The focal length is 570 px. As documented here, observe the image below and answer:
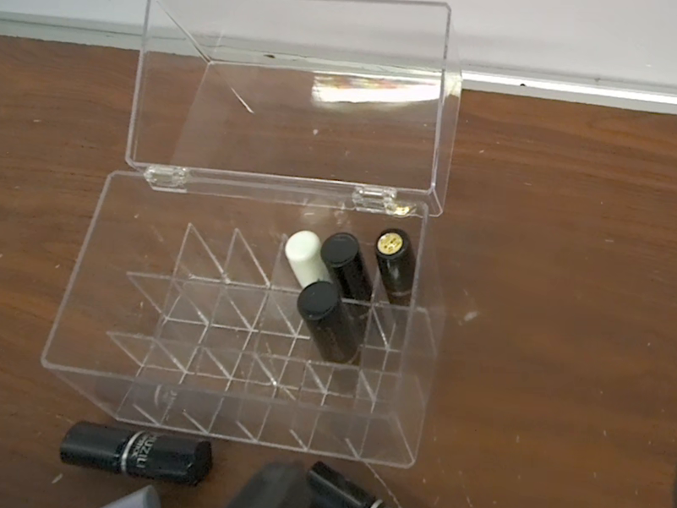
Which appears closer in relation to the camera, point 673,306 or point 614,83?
point 673,306

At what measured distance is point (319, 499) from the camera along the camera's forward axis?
0.321 meters

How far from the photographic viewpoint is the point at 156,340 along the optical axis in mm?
407

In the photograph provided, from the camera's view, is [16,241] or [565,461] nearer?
[565,461]

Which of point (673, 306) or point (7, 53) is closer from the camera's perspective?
point (673, 306)

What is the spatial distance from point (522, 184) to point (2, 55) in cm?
55.9

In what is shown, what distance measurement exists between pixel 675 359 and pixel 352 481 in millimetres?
198

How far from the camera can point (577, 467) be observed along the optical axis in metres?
0.305

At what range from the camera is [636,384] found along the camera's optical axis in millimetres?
318

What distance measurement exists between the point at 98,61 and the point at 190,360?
1.193 feet

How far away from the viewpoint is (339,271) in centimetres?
32.0

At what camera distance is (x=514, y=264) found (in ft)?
1.245

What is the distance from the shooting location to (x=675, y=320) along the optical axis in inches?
13.07

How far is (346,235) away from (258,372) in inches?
4.26

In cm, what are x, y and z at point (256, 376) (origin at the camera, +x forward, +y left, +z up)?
(38.0, 4.4, -6.7)

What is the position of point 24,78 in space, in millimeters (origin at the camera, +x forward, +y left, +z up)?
(624, 302, 168)

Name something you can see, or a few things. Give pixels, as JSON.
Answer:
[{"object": "clear acrylic gridded organizer", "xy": [94, 290]}]

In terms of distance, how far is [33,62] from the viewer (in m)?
0.638
